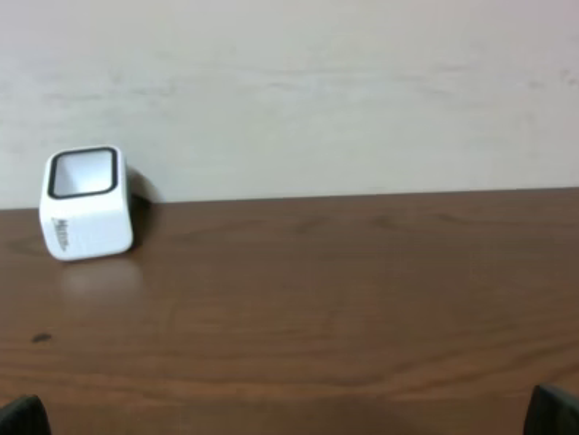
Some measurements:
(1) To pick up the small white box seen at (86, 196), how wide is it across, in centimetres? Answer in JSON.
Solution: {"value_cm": 8.7}
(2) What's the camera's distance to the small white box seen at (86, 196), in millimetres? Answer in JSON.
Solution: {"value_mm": 477}
